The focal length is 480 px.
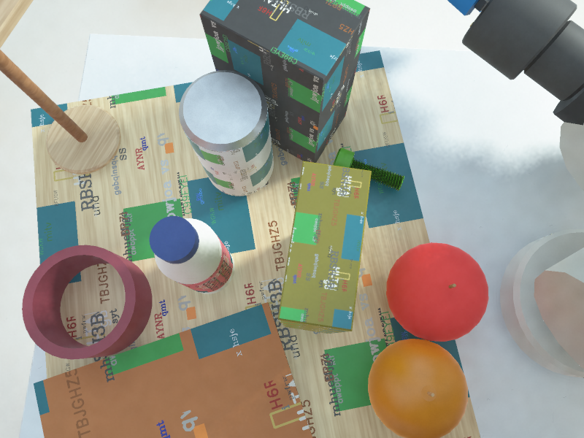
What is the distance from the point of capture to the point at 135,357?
0.42m

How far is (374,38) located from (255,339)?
1.35 m

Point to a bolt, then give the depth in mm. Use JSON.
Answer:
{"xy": [377, 173], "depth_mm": 449}

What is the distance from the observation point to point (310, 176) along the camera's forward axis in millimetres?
273

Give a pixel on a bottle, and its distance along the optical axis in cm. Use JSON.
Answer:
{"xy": [191, 254], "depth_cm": 31.6}

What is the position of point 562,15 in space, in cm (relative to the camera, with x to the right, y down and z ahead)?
(20.7, -15.6, 36.7)

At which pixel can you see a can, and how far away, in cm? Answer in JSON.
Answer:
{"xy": [229, 131], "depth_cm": 34.8}

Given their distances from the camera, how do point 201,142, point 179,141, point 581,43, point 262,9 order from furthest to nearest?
point 179,141
point 581,43
point 201,142
point 262,9

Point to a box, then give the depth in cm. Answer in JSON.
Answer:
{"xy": [325, 249], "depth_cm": 26.3}

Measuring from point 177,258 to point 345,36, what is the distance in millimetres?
184

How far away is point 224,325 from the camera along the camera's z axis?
1.385 feet

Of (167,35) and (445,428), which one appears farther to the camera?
(167,35)

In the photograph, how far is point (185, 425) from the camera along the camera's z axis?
0.40 m

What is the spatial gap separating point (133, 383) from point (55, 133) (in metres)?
0.25

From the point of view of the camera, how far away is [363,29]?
0.34 m

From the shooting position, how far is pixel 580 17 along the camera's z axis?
5.108ft

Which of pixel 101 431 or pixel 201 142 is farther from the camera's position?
pixel 101 431

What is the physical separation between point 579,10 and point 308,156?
5.160ft

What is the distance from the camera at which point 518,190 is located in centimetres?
46.4

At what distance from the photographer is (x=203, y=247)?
0.33 meters

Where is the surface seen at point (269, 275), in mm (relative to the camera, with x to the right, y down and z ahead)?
(-21, 53, 445)
